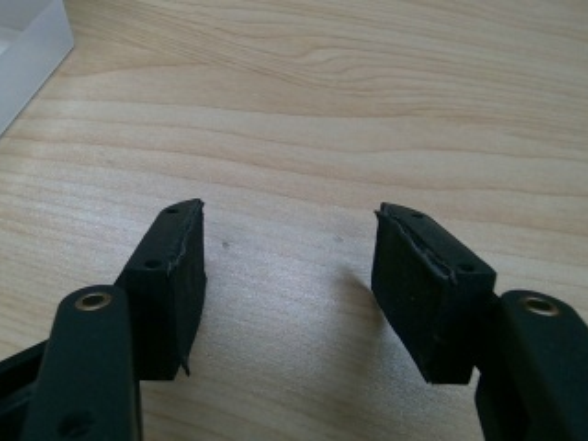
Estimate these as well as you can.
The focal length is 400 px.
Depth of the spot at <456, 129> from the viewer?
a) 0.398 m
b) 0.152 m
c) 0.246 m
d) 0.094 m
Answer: b
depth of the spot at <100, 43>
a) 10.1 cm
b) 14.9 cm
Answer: b
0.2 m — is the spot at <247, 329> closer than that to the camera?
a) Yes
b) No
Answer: a
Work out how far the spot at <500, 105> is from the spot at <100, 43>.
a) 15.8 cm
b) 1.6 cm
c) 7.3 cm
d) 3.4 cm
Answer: a
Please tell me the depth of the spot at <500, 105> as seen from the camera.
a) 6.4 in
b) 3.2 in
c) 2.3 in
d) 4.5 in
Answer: a
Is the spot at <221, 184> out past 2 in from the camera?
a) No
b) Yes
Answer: b
